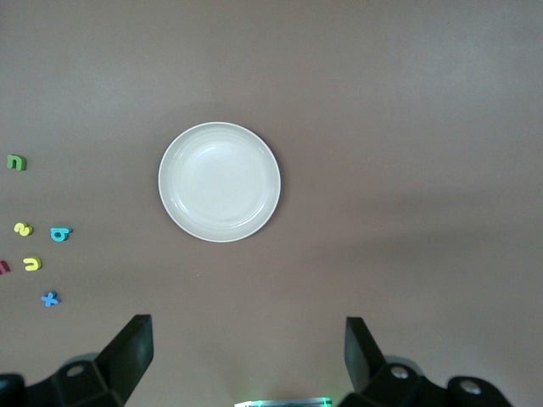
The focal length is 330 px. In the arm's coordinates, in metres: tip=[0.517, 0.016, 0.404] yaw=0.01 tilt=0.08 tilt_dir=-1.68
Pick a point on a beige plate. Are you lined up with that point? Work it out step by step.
Beige plate: at (219, 182)
Where the gripper would land: (267, 194)
Error right in the image ≈ -0.081 m
Error up in the image ≈ 0.020 m
Image right, in the arm's axes = (cos(yaw), sin(yaw)) = (cos(0.01), sin(0.01)) = (1.000, 0.010)
Image up, in the arm's axes = (-sin(yaw), cos(yaw)) = (-0.010, 1.000)
Move = error right × image right + error up × image up = -0.081 × (1.000, 0.010) + 0.020 × (-0.010, 1.000) = (-0.081, 0.019) m
New position = tip + move = (0.517, 0.016) + (-0.081, 0.019) = (0.436, 0.035) m
Distance to move = √((-0.081)² + 0.019²) = 0.083 m
Lined up (within 0.02 m)? 0.083 ≥ 0.02, so no
